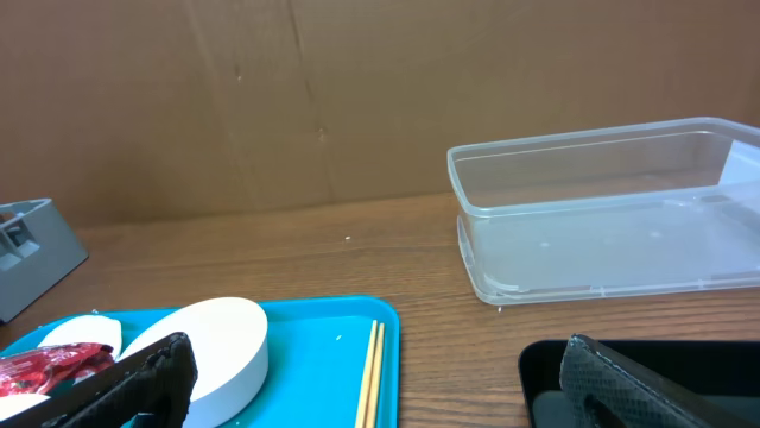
(1) What's the planar correction from the current tool axis to the chopstick seen at (x=373, y=363), in cm? Format: JSON Positive means right and up.
Solution: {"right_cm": -0.4, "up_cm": -17.6}
(2) What would it take, sideways and vertically, for the arm to point at the black tray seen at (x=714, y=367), in cm? Format: JSON Use signs: + is right and up.
Solution: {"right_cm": 21.8, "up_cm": -12.3}
(3) Along the gripper's pointing direction, how far is the fingertip plane from the chopstick seen at (x=373, y=363), in cm? Format: JSON
Solution: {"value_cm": 16.8}
(4) how far away is the black tray from the camera in this shot
I need it in cm. Format: JSON
Solution: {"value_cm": 24.8}
